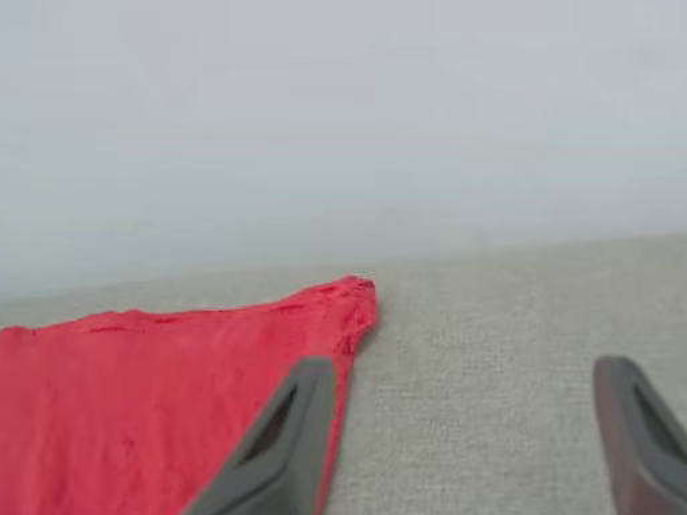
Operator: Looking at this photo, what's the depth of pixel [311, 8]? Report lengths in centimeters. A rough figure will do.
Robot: 55 centimetres
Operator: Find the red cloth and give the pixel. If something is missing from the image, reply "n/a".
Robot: [4, 504]
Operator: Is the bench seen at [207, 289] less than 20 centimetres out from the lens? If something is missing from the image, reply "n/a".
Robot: n/a
